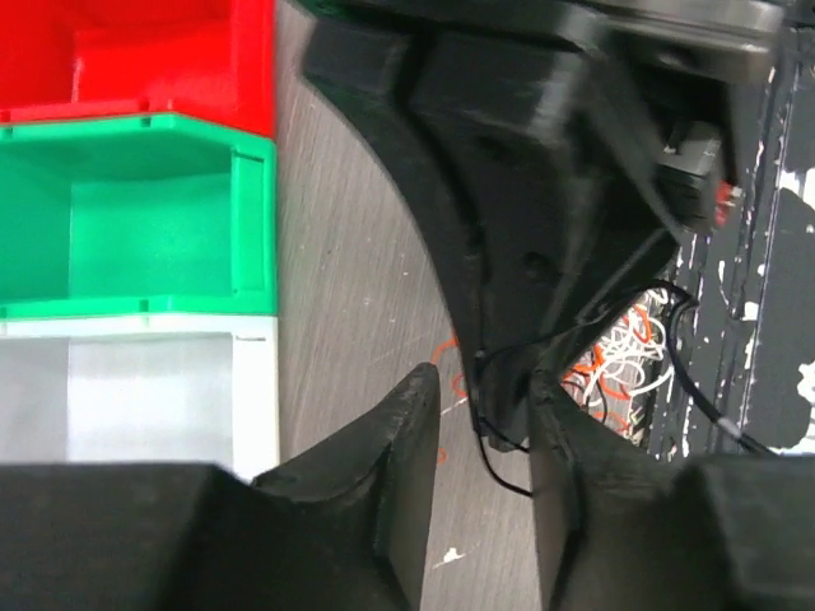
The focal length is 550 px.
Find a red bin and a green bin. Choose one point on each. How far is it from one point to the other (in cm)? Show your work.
Red bin: pixel (63, 57), depth ≈ 40.8 cm
Green bin: pixel (116, 209), depth ≈ 40.7 cm
Gap across the image ≈ 12.1 cm
Depth gap = 40.8 − 40.7 = 0.1 cm
Distance = √(gap across the image² + depth gap²) = √(12.1² + 0.1²) = 12.1 cm
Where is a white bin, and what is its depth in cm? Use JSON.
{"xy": [138, 388], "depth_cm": 39.7}
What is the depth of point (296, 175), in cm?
40.4
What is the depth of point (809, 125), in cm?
38.2
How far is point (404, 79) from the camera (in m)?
0.082
